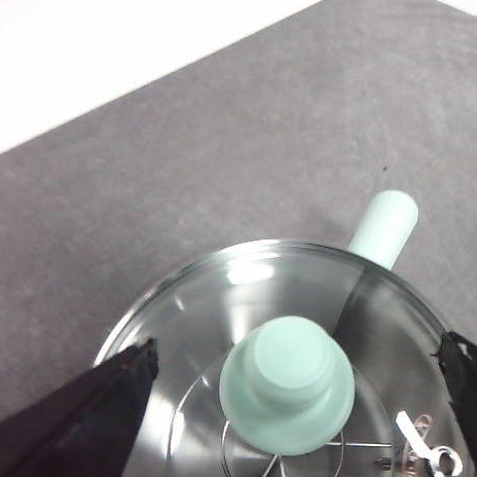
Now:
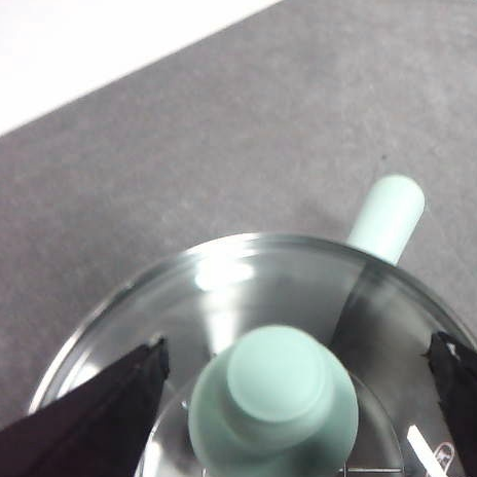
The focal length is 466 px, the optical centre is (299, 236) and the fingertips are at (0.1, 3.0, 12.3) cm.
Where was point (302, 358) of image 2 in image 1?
[312, 341]
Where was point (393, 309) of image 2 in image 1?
[388, 309]
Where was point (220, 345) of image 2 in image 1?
[239, 333]
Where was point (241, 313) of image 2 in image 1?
[256, 307]
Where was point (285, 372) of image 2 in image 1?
[298, 351]
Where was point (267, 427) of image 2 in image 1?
[284, 392]
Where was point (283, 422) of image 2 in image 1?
[296, 388]
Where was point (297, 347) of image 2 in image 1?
[308, 333]
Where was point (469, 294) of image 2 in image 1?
[459, 297]
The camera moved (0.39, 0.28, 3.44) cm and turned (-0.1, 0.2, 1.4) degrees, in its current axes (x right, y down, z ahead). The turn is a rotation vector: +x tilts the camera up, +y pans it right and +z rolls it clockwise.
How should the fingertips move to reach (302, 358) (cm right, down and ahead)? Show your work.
Match in image 1: (312, 341)
Lens distortion: small
Without the rotation = (312, 341) rotated by (0.1, -0.2, -1.4) degrees = (313, 340)
Parallax in y = 340 − 358 = -18 px
Pixels from centre = 340 − 236 = 104 px
Depth = (focal length × move down − pixels from centre × move ahead) / parallax = (466 × 0.28 − 104 × 3.44) / (-18) = (130.48 − 357.76) / (-18) = -227.28 / (-18) = 12.6 cm
Right of the camera = (x − centre x) × depth / focal length = (302 − 299) × 12.6 / 466 = 0.1 cm
Down from the camera = (y − centre y) × depth / focal length = (358 − 236) × 12.6 / 466 = 3.3 cm
From the fingertips = (right, down, depth) − fingertips = (0.1, 3.3, 12.6) − (0.1, 3.0, 12.3) = (0.0, 0.3, 0.3) cm
Between the fingers? yes
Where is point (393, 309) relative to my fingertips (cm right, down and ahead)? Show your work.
Match in image 1: (388, 309)
Lens distortion: small
Without the rotation = (388, 309) rotated by (0.1, -0.2, -1.4) degrees = (388, 306)
Parallax in x = 388 − 393 = -5 px, too small to triangulate
Estimated depth ≈ 18.3 cm
Right of the camera = (x − centre x) × depth / focal length = (393 − 299) × 18.3 / 466 = 3.7 cm
Down from the camera = (y − centre y) × depth / focal length = (309 − 236) × 18.3 / 466 = 2.9 cm
From the fingertips = (right, down, depth) − fingertips = (3.7, 2.9, 18.3) − (0.1, 3.0, 12.3) = (3.6, -0.1, 6.0) cm
Between the fingers? no
